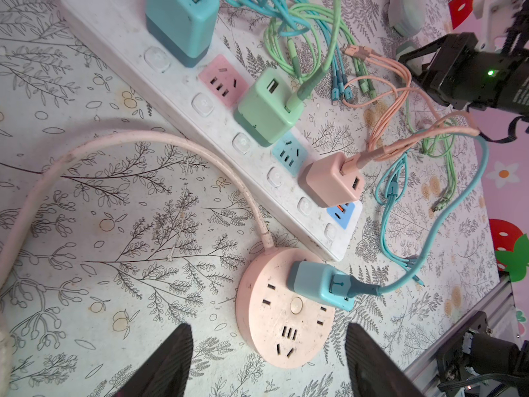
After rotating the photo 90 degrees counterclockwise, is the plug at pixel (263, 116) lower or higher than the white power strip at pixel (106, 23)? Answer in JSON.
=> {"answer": "higher"}
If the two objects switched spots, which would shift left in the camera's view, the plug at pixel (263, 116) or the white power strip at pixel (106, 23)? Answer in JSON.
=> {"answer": "the plug"}
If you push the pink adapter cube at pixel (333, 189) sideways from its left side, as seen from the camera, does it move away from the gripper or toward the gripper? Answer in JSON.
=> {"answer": "away from the gripper"}
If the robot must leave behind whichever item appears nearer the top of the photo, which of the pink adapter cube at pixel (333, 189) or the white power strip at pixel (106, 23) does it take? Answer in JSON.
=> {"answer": "the pink adapter cube"}
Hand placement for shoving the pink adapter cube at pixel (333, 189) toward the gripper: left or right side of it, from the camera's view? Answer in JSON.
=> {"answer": "right"}
